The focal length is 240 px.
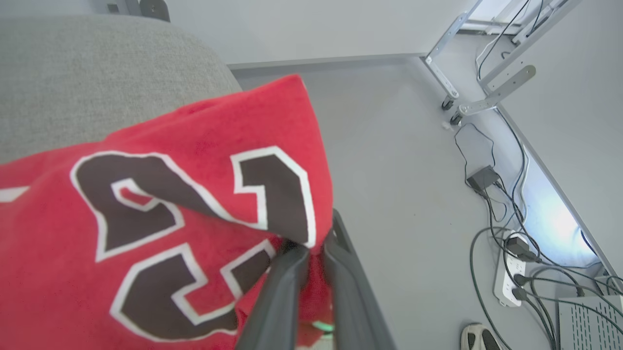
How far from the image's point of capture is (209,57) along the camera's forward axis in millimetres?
301

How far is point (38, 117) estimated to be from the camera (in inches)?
7.06
